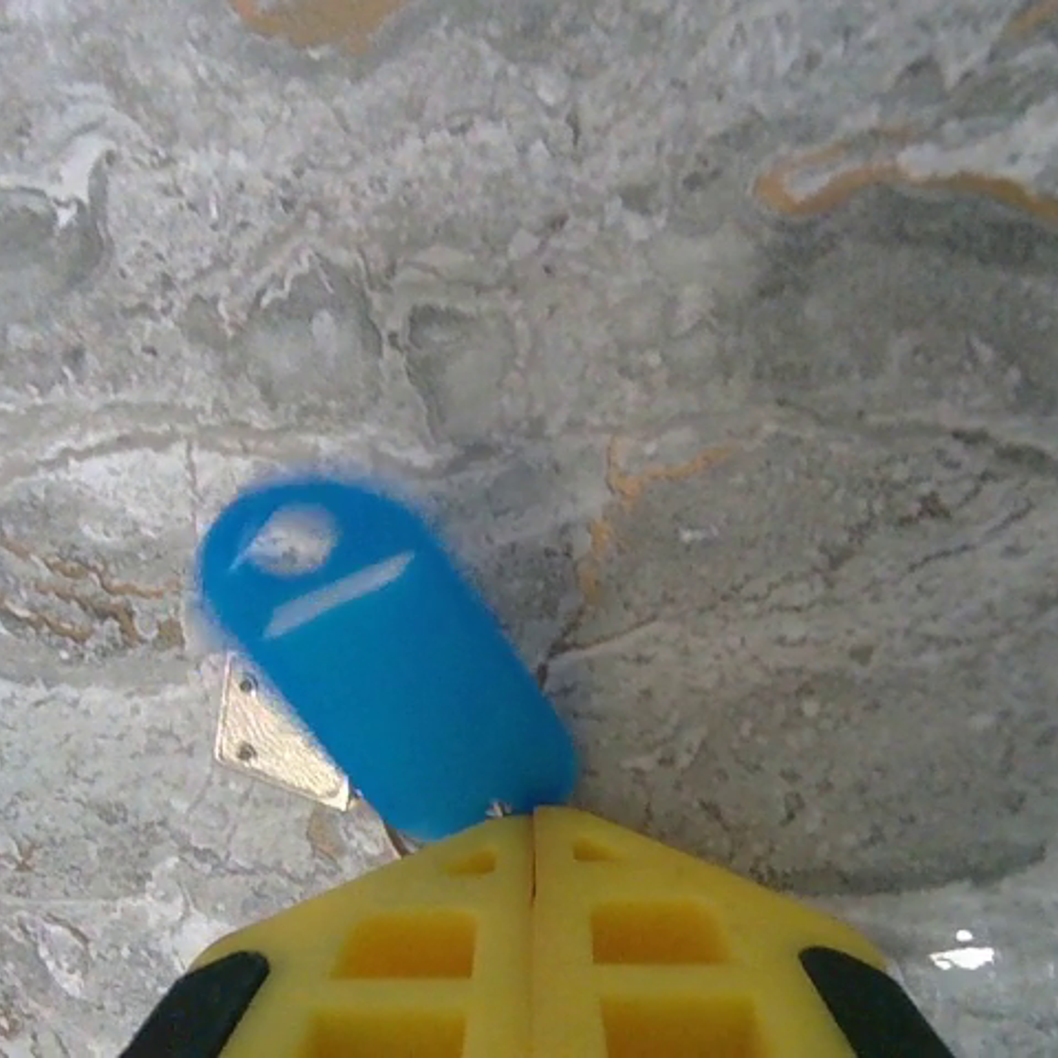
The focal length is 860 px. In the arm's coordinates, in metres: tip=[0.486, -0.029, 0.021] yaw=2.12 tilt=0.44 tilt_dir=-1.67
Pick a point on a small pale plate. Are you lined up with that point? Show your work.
Small pale plate: pixel (278, 739)
Going straight down, the gripper lands at: (542, 841)
Error right in the picture ≈ -0.034 m
Error up in the picture ≈ 0.008 m
Picture right, in the arm's axes = (cos(yaw), sin(yaw)) = (cos(2.12), sin(2.12)) = (-0.522, 0.853)
Picture up, in the arm's axes = (-sin(yaw), cos(yaw)) = (-0.853, -0.522)
Move = error right × picture right + error up × picture up = -0.034 × (-0.522, 0.853) + 0.008 × (-0.853, -0.522) = (0.011, -0.033) m
New position = tip + move = (0.486, -0.029) + (0.011, -0.033) = (0.497, -0.062) m
Distance to move = √(0.011² + (-0.033)²) = 0.035 m
Lined up (within 0.02 m)? 0.035 ≥ 0.02, so no
